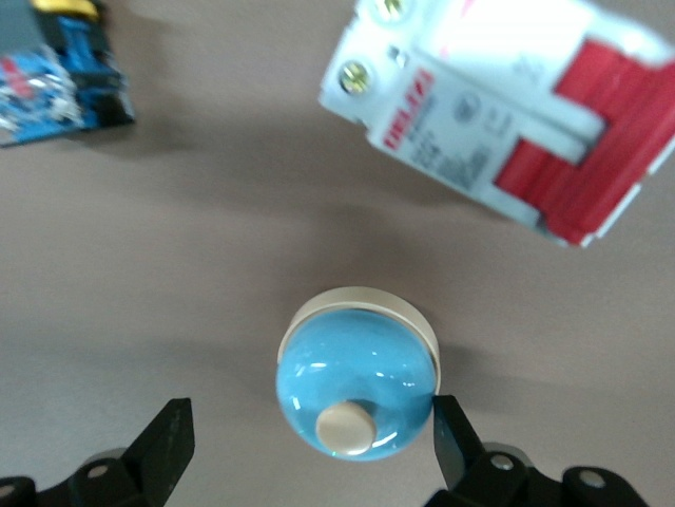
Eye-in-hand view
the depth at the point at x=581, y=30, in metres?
0.065
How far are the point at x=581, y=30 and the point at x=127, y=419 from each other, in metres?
0.232
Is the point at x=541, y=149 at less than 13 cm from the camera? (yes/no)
yes
